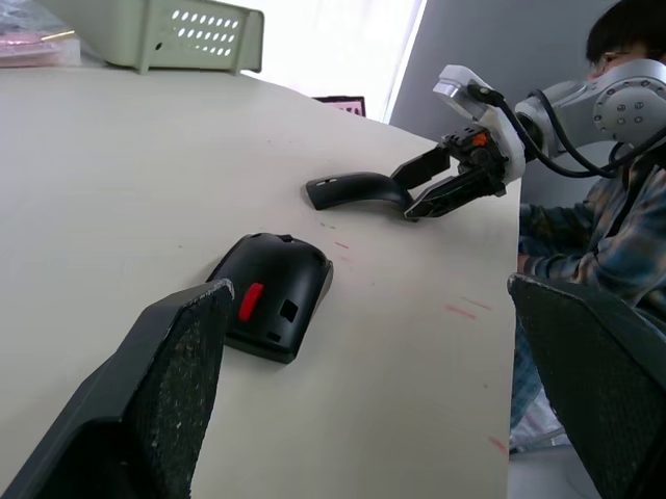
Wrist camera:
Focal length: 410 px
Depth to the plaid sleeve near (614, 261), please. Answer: 75.0 cm.
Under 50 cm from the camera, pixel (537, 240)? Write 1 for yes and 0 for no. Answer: 0
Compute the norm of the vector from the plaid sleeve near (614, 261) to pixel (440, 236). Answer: approx 57.1 cm
